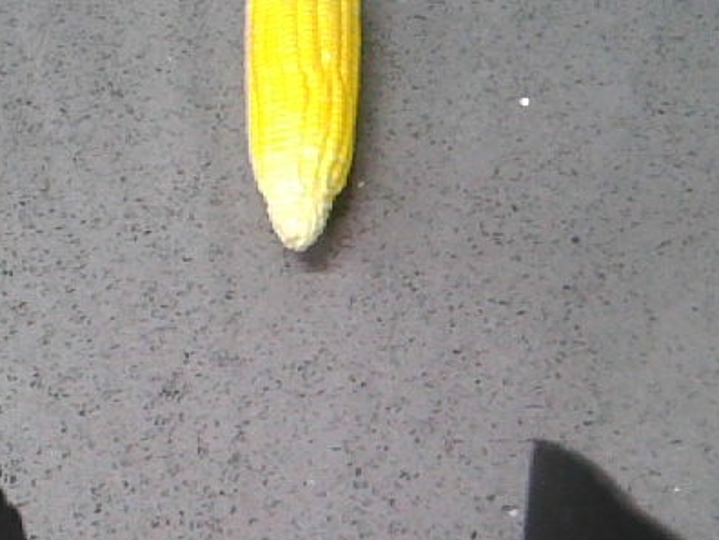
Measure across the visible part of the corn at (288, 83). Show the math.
Actual span ≈ 4.5 cm
Endpoints: (247, 83), (358, 83)
Span in the image = 358 - 247 = 111 px
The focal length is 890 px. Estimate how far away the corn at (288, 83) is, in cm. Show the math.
Depth = focal length · actual span / span in the image = 890 · 4.5 / 111 = 36.1 cm
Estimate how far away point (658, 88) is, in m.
0.402
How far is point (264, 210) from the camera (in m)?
0.368
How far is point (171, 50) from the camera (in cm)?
43.3
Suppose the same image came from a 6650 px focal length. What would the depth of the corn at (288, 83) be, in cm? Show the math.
Depth = focal length · actual span / span in the image = 6650 · 4.5 / 111 = 269.6 cm
